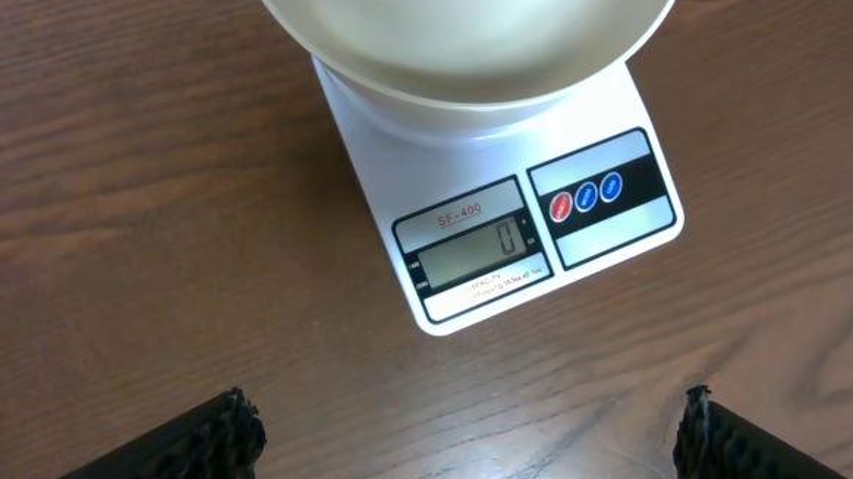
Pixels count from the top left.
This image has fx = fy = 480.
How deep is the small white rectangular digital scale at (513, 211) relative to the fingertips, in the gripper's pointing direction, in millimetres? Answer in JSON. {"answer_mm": 155}
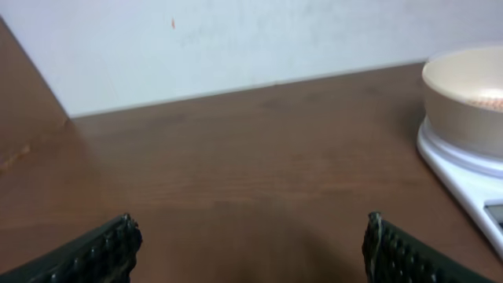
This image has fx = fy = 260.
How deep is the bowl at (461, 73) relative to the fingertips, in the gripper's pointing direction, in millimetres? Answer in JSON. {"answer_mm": 256}
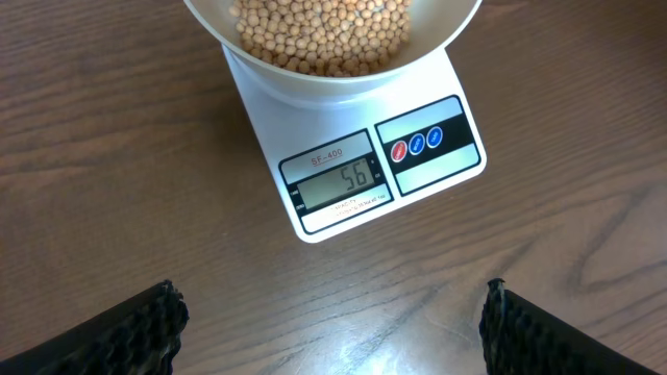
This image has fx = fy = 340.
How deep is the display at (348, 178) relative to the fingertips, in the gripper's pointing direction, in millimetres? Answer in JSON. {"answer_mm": 151}
